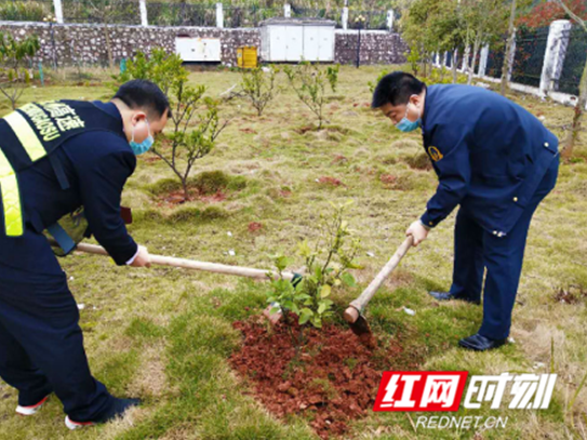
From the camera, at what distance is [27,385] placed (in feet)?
8.52

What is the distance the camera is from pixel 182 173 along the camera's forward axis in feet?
23.6

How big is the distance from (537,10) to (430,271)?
19.8 m

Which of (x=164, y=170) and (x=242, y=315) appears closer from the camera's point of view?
(x=242, y=315)

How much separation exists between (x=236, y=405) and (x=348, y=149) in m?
7.16

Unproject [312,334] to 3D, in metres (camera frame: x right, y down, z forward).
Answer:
(0.14, 0.85, 3.27)

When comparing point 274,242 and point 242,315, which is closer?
point 242,315

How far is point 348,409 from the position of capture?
265cm

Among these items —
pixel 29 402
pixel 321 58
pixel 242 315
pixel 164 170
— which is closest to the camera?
pixel 29 402

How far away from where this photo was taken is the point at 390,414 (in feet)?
8.62

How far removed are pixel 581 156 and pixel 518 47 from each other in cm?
1113

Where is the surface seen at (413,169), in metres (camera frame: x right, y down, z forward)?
(2.14, -0.91, 7.91)

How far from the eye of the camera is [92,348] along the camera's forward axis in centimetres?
323

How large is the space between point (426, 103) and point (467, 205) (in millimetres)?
783

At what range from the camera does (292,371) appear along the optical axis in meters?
2.87

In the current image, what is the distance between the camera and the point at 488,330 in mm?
3165

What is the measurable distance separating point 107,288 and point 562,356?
3871 millimetres

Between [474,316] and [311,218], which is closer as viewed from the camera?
[474,316]

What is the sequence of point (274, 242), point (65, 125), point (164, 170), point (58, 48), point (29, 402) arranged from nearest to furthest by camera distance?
point (65, 125) < point (29, 402) < point (274, 242) < point (164, 170) < point (58, 48)

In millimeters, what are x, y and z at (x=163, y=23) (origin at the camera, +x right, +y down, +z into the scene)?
(-7971, -12075, 26827)

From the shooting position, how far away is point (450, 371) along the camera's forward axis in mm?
2856

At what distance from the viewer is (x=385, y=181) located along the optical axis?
7.37m

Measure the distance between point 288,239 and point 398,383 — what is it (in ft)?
9.15
